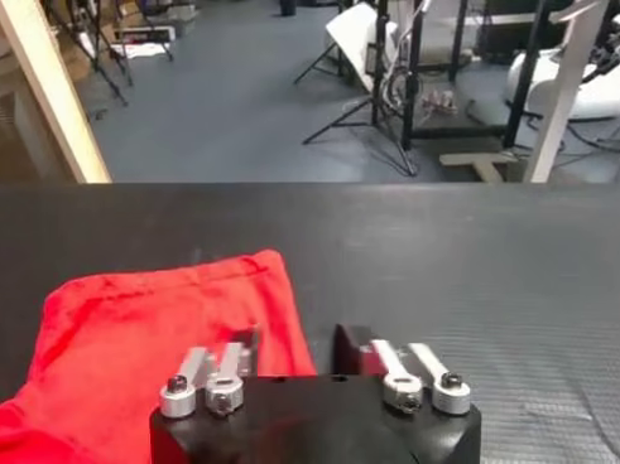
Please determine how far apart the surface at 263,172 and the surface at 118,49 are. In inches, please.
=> 105.8 inches.
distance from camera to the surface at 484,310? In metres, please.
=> 0.235 metres.
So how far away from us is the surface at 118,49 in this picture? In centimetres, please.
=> 370.2 centimetres.
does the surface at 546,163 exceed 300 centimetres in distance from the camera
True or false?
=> False.
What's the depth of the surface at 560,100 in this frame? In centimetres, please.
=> 126.0 centimetres.
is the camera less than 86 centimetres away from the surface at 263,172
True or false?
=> False.
